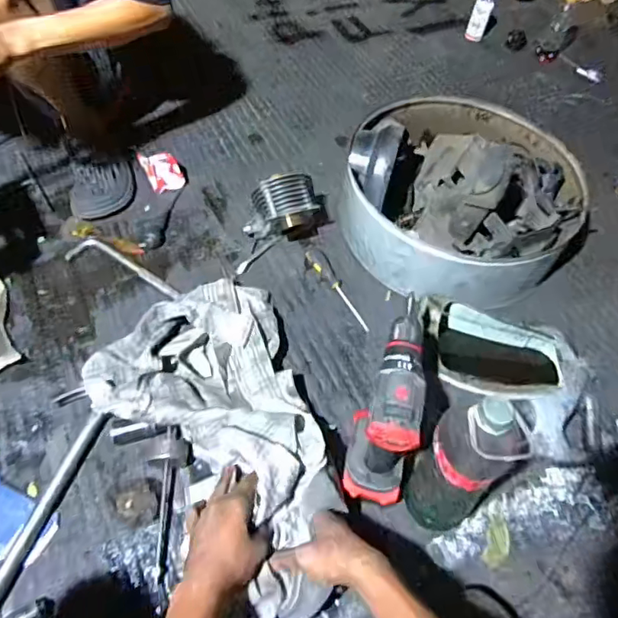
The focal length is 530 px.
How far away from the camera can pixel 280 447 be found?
67.1 cm

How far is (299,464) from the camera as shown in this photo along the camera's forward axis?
67.5 cm

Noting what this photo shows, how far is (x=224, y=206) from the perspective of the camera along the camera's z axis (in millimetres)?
1029

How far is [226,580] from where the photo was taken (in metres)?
0.543

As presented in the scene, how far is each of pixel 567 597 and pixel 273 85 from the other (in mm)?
1137

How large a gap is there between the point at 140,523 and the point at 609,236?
49.45 inches

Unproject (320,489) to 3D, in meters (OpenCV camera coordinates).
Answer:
(0.013, 0.212, 0.691)

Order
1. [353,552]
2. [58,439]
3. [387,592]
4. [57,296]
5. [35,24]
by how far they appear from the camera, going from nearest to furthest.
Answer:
[387,592] → [353,552] → [35,24] → [58,439] → [57,296]

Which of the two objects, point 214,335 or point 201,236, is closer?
point 214,335

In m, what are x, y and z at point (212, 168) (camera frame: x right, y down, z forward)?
(-0.206, -0.306, 1.084)

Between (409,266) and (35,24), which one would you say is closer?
(35,24)

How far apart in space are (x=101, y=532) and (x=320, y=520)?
1.027 ft

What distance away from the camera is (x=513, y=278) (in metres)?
0.860

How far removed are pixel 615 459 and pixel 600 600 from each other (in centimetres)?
21.1

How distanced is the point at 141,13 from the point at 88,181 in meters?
0.348

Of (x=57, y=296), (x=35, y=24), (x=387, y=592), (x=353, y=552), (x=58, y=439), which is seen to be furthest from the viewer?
(x=57, y=296)

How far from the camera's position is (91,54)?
0.880 m

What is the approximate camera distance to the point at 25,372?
828mm

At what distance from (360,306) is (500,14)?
1.198m

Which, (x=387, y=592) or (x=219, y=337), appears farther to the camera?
(x=219, y=337)

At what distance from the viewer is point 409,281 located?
90.1 centimetres

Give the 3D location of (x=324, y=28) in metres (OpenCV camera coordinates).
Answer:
(0.042, -0.800, 1.389)

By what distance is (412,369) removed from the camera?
0.620 metres
